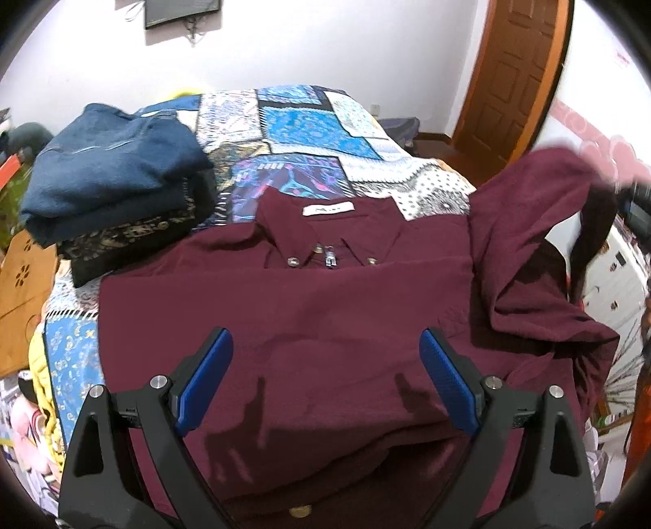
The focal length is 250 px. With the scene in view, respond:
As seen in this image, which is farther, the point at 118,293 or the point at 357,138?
the point at 357,138

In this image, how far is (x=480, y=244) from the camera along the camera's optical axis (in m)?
0.244

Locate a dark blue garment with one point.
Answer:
[110, 171]

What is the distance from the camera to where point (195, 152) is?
8.62 inches

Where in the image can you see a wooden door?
(517, 69)

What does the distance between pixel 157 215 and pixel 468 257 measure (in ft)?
1.200

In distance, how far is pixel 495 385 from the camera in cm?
6.3

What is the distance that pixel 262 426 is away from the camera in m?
0.143

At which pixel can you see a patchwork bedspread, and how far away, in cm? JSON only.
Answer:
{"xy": [309, 134], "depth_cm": 55.2}

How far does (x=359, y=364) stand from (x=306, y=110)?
2.176ft

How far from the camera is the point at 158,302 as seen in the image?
21.4 centimetres

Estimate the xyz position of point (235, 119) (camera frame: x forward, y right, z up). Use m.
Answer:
(0.525, -0.228, 0.360)

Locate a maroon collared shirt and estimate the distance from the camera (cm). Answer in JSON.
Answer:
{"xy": [309, 309], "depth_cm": 22.6}

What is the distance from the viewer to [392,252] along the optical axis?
0.919 feet

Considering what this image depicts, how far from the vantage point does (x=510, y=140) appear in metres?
1.319

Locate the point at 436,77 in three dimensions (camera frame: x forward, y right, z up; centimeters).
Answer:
(142.1, 87.3, 146.1)

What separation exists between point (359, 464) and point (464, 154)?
2319 millimetres

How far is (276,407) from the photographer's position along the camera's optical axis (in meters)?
0.155

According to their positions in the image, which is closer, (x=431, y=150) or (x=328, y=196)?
(x=328, y=196)

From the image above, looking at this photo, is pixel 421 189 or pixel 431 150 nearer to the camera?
pixel 421 189

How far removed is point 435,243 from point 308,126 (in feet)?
1.558
